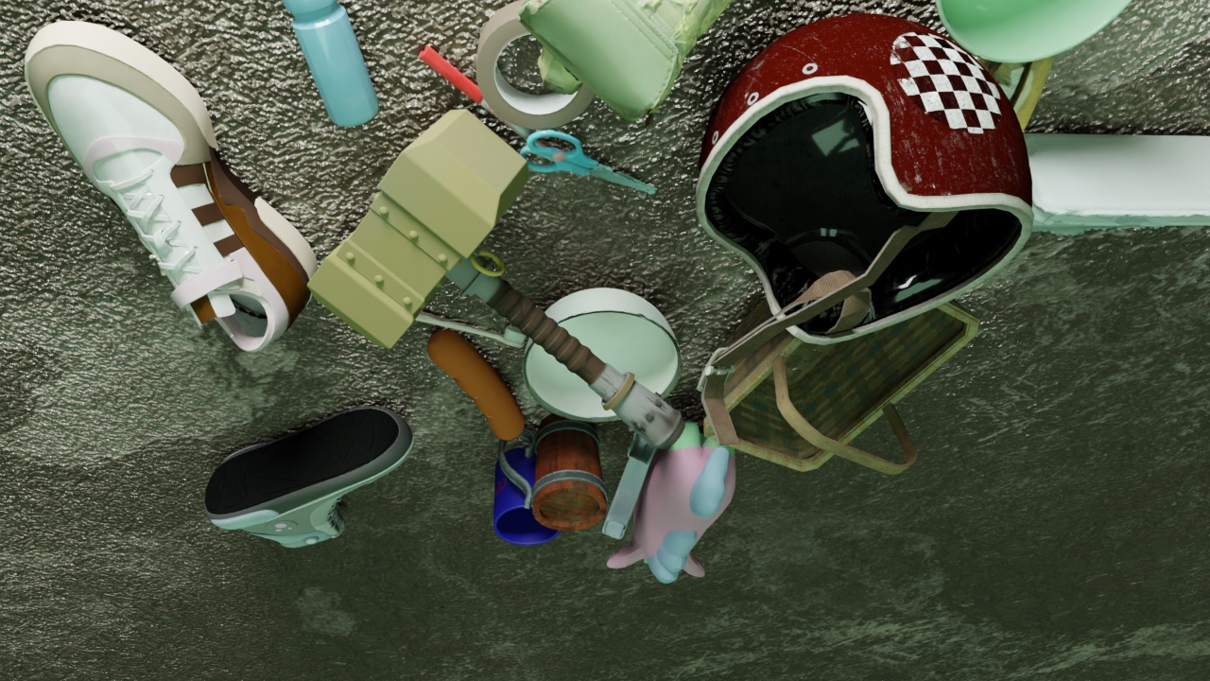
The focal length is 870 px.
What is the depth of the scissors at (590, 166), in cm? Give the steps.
Edges: (528, 163), (656, 189)
True size parallel to the image plane ≈ 11.1 cm
Size in the image = √((656 − 528)² + (189 − 163)²) = 131 px
Distance = focal length × true size / size in the image = 870 × 11.1 / 131 = 73.7 cm
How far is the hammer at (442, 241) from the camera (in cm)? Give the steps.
Edges: (375, 196), (683, 426)
True size parallel to the image plane ≈ 32.8 cm
Size in the image = √((683 − 375)² + (426 − 196)²) = 384 px
Distance = focal length × true size / size in the image = 870 × 32.8 / 384 = 74.3 cm
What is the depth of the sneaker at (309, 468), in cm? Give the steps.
Edges: (209, 518), (412, 442)
True size parallel to the image plane ≈ 24.8 cm
Size in the image = √((412 − 209)² + (518 − 442)²) = 217 px
Distance = focal length × true size / size in the image = 870 × 24.8 / 217 = 99.4 cm
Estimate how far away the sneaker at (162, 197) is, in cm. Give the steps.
Edges: (52, 22), (280, 337)
True size parallel to the image plane ≈ 31.0 cm
Size in the image = √((280 − 52)² + (337 − 22)²) = 389 px
Distance = focal length × true size / size in the image = 870 × 31.0 / 389 = 69.3 cm
